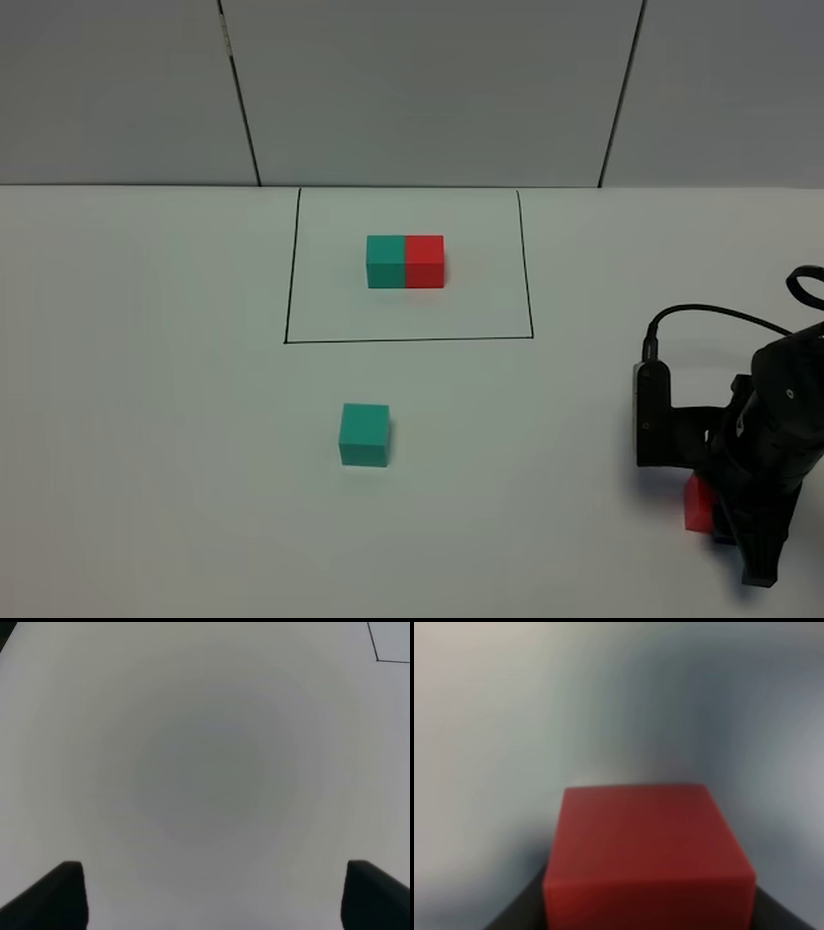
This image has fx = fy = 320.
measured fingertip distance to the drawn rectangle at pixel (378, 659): 430 mm
